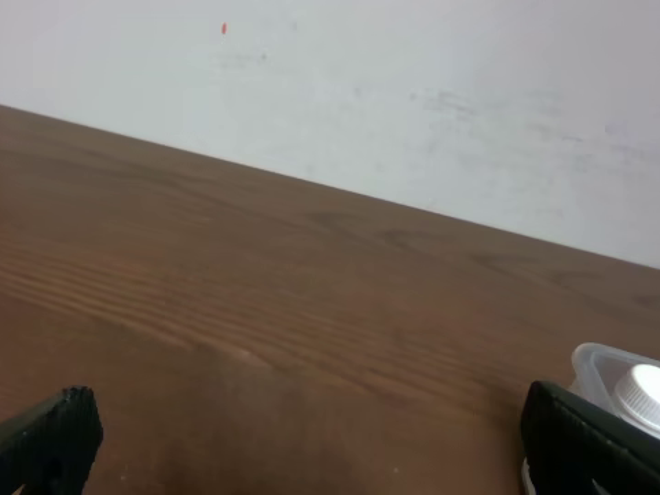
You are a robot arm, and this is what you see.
What forward advance puts the fingertips level with the white cap?
A) 36.7 centimeters
B) 8.4 centimeters
C) 17.6 centimeters
D) 76.6 centimeters
Answer: B
do i go right to grab the white cap?
A) No
B) Yes
Answer: B
